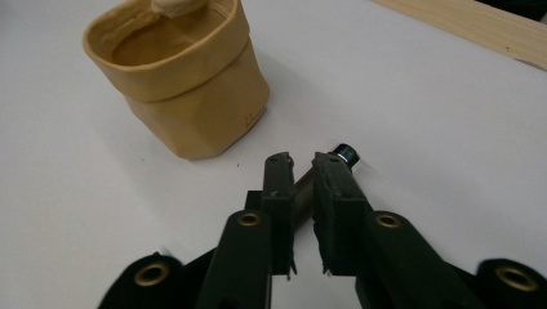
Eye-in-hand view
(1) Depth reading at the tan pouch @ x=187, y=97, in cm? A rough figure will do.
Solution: 13
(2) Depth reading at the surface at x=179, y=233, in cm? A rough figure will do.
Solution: 16
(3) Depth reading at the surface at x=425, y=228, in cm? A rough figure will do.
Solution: 15
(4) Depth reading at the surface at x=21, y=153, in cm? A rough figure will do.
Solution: 20
